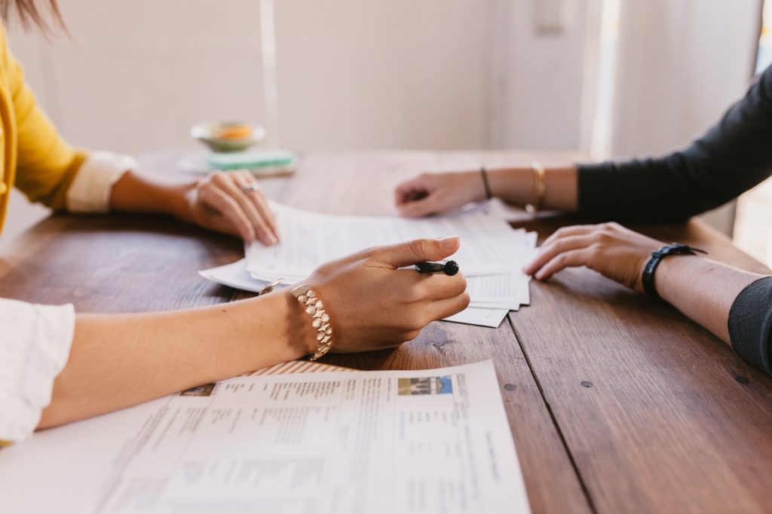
Depth reading at the black wristwatch located at (x=658, y=258) in cm? The black wristwatch located at (x=658, y=258) sits about 97.3 centimetres away.
What's the camera depth reading for the gold beaded bracelet located at (x=316, y=319) in cm? It's 85.7 centimetres away.
what is distance of the small ceramic bowl located at (x=228, y=135) to the camera
Report lengths in cm. 150.1 centimetres, roughly.
What distance is the spot at (x=724, y=74) from the camera at in cm? Roughly 182.1 centimetres.
